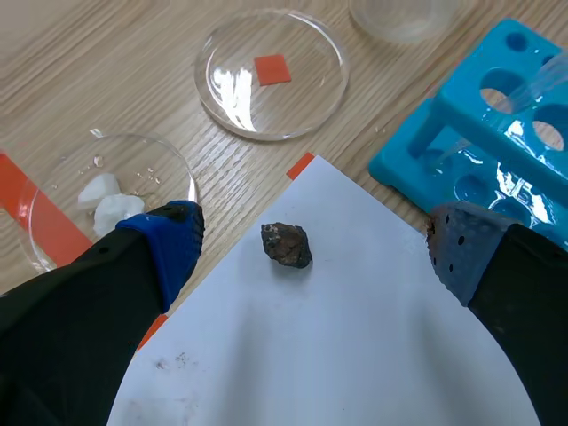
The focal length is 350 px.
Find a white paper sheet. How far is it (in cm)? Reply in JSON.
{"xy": [355, 356], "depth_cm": 16.6}
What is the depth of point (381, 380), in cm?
16.3
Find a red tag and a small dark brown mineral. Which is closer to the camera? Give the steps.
Red tag: pixel (271, 72), depth ≈ 21.3 cm
Small dark brown mineral: pixel (286, 244), depth ≈ 16.1 cm
Depths: 16.1 < 21.3
Closer: small dark brown mineral
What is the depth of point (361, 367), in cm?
16.5
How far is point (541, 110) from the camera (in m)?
0.12
